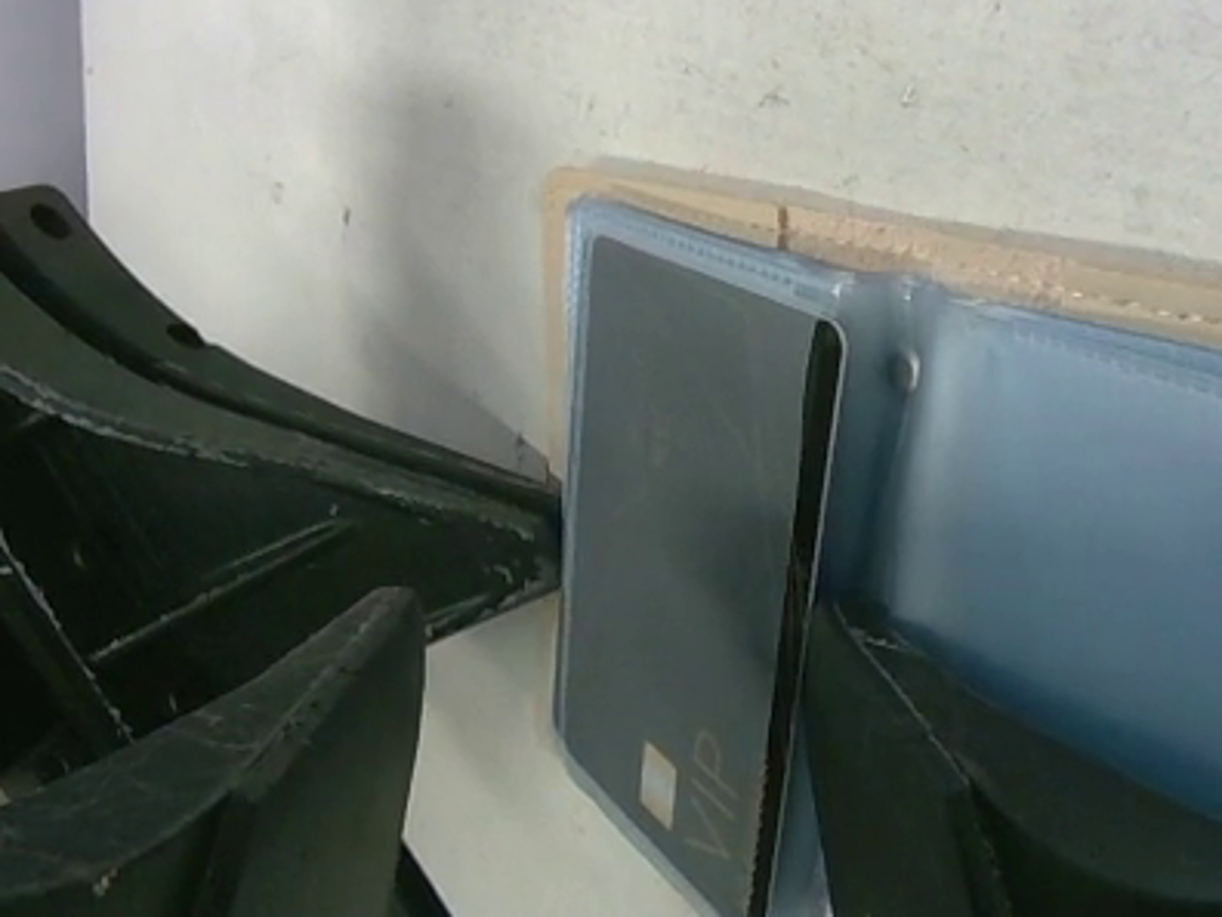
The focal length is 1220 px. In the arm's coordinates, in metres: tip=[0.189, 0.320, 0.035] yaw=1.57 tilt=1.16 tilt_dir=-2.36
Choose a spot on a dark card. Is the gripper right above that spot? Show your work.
Dark card: at (689, 566)
Spot straight below the gripper: (718, 600)
Offset right in the image ~ -0.006 m
Offset up in the image ~ 0.003 m
Image right, in the arm's axes = (cos(yaw), sin(yaw)) = (cos(1.57), sin(1.57)) = (0.001, 1.000)
Image up, in the arm's axes = (-sin(yaw), cos(yaw)) = (-1.000, 0.001)
Move = offset right * image right + offset up * image up = -0.006 * (0.001, 1.000) + 0.003 * (-1.000, 0.001) = (-0.003, -0.006) m
New position = tip + move = (0.189, 0.320) + (-0.003, -0.006) = (0.186, 0.314) m
Distance to move = sqrt((-0.003)**2 + (-0.006)**2) = 0.007 m
Lined up (within 0.02 m)? 0.007 < 0.02, so yes
